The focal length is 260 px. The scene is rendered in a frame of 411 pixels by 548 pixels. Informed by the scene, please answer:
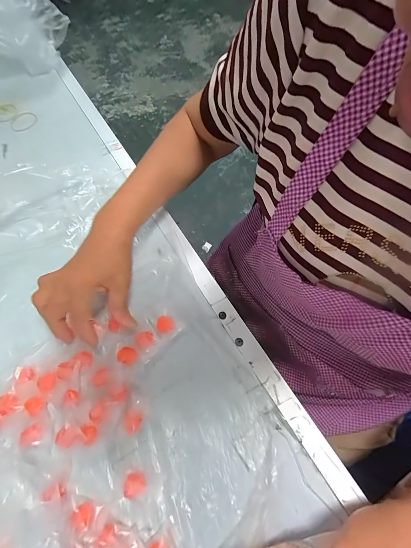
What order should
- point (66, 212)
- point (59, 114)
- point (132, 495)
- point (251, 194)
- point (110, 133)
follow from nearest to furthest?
1. point (132, 495)
2. point (66, 212)
3. point (110, 133)
4. point (59, 114)
5. point (251, 194)

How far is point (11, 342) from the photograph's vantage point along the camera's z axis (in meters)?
0.327

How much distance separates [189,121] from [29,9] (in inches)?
19.43

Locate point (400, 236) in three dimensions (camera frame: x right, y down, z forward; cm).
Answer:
(14.3, -2.7, 18.9)

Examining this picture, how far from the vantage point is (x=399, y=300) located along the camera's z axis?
20.3 centimetres

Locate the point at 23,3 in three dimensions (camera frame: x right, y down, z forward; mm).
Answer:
(-351, -521, 498)

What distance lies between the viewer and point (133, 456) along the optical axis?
27.6cm

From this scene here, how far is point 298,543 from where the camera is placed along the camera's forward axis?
22.7 centimetres

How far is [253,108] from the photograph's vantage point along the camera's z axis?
0.250 metres

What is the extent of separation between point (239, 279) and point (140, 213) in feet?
0.553

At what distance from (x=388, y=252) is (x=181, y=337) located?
23.5 cm

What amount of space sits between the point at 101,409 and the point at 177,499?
0.387 ft

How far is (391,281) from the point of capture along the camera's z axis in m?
0.204

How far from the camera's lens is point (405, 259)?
0.638 feet

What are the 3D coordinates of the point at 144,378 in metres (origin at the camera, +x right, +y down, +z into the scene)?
(-0.072, 0.124, 0.306)

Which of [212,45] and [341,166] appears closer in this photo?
[341,166]

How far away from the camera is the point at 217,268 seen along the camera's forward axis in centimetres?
44.4

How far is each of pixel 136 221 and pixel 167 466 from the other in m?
0.271

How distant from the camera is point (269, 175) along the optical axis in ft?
0.825

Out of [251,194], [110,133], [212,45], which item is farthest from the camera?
[212,45]

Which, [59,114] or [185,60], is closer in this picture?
[59,114]

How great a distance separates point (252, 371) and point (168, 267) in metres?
0.169
